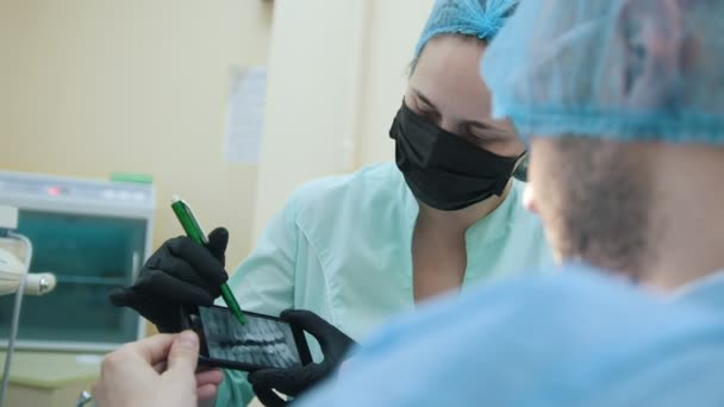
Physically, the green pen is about fourteen centimetres in length.
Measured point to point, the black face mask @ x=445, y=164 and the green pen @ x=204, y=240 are twenty-six centimetres apart.
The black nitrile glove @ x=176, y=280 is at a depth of one hundred nine centimetres.
